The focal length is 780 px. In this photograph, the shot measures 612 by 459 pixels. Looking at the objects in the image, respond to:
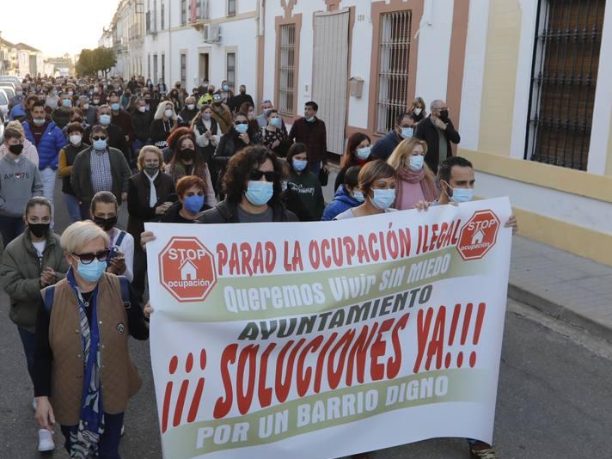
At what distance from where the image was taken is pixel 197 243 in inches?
147

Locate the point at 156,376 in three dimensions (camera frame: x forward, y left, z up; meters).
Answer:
(3.56, 0.69, -0.68)

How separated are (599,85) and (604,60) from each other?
0.91 ft

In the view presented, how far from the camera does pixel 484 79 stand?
1128cm

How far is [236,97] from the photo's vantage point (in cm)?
1629

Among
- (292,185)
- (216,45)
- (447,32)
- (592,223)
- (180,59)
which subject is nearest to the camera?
(292,185)

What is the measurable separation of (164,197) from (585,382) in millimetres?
3660

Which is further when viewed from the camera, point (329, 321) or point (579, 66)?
point (579, 66)

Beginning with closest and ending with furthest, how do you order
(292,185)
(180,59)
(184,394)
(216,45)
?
(184,394), (292,185), (216,45), (180,59)

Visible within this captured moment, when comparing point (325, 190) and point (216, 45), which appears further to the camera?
point (216, 45)

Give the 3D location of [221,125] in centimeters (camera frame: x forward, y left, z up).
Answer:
(1212, 131, 159)

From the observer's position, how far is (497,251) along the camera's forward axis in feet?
15.1

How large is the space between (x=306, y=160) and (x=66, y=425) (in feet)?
13.0

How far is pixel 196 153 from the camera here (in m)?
7.25

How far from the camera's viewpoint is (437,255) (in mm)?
4436

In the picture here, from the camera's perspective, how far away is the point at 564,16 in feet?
32.5

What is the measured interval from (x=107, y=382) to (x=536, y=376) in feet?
11.8

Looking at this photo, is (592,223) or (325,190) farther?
(325,190)

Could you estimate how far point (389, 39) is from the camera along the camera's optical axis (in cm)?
1440

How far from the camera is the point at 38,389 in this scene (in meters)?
3.47

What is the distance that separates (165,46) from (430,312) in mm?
31982

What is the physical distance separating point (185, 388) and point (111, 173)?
4421 mm

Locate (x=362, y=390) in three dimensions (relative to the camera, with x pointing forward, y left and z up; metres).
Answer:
(4.22, -0.30, -0.87)
